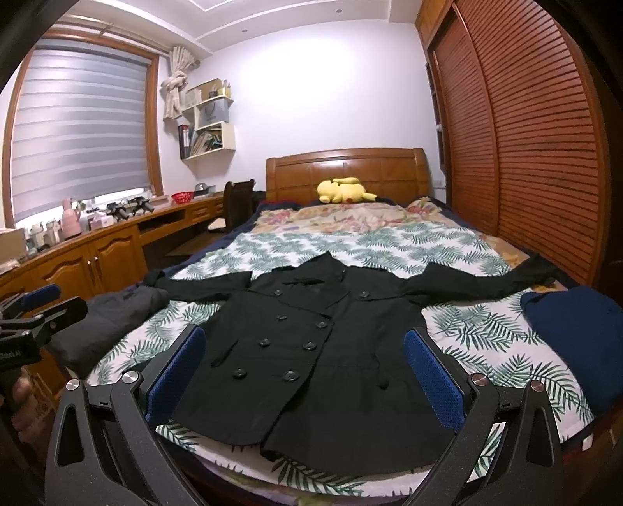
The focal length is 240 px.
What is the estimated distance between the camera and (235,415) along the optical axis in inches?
9.96

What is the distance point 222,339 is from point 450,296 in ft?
1.699

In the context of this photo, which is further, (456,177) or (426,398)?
(456,177)

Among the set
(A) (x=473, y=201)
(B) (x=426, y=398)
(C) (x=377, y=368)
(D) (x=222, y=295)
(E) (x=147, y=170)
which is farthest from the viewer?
(E) (x=147, y=170)

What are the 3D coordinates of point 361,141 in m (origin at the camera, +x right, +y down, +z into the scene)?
(0.516, -1.060, 1.960)

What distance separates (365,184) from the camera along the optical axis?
6.359 ft

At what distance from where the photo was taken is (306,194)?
2065 mm

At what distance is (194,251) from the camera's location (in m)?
1.523

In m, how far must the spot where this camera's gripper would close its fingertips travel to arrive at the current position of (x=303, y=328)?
0.368

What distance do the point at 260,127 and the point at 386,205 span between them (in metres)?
1.439

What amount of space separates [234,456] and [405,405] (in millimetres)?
225

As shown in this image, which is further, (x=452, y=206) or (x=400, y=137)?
(x=400, y=137)

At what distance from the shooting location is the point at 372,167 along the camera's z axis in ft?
6.297

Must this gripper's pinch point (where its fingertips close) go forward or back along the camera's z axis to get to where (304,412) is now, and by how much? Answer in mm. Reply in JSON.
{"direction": "forward", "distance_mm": 124}

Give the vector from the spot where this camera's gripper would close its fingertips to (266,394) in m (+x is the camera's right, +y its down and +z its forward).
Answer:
(-0.054, 0.150, 0.159)

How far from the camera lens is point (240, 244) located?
48.20 inches

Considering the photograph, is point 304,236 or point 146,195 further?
point 146,195

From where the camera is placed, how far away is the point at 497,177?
32.73 inches

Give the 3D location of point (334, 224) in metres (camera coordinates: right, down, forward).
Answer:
(0.195, -0.222, 1.556)

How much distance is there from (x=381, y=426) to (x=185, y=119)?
283.0cm

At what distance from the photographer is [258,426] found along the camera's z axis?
0.710 feet

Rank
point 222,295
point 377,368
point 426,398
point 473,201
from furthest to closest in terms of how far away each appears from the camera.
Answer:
point 473,201 > point 222,295 > point 377,368 > point 426,398

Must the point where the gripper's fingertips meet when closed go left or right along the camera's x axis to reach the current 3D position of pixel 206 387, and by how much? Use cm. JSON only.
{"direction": "left", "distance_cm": 15.2}

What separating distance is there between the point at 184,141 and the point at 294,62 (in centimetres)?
137.5

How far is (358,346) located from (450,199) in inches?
65.67

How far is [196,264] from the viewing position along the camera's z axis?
3.205 feet

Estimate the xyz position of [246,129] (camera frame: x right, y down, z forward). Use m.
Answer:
(-0.586, -1.295, 2.121)
